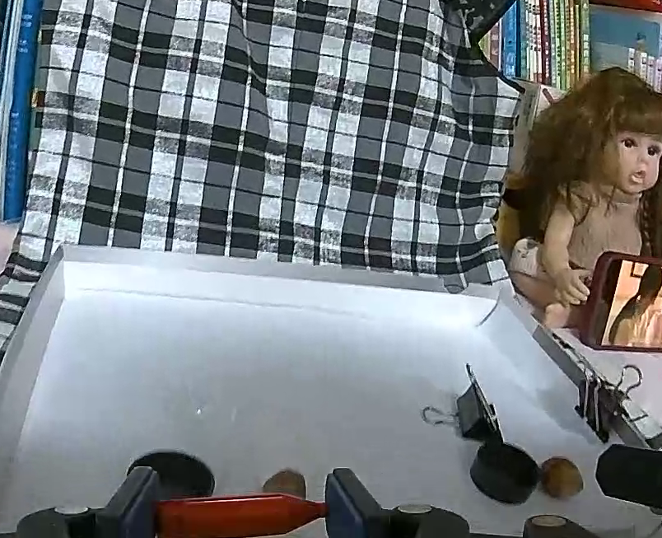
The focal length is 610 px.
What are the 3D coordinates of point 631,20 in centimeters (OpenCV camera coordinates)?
(37.0, -30.6, 64.0)

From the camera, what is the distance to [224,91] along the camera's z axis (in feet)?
1.444

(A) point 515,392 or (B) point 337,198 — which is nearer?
(A) point 515,392

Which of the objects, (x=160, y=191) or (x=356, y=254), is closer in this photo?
(x=160, y=191)

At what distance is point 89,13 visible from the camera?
1.297ft

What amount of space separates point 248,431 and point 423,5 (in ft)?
1.299

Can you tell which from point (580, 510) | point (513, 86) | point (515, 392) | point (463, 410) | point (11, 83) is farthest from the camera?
point (513, 86)

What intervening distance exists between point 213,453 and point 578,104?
439mm

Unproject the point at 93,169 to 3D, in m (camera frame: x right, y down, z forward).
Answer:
(-0.168, -0.075, 0.416)

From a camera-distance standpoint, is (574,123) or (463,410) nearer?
(463,410)

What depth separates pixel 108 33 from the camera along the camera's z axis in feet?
1.335

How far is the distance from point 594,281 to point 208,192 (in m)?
0.312

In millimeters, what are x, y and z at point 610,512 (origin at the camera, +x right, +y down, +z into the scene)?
(143, 115, 266)

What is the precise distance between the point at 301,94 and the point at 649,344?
0.368m

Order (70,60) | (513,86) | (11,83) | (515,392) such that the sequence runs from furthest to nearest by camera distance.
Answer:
1. (513,86)
2. (11,83)
3. (70,60)
4. (515,392)

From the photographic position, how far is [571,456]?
31.0cm

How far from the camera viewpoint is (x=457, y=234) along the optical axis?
0.526 meters

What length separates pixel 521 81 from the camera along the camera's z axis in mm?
602

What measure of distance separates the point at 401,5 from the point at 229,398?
0.366 m

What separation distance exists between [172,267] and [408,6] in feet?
1.004

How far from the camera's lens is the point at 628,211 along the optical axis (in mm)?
538

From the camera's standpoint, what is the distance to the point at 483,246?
531 mm

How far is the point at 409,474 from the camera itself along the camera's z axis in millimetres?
272
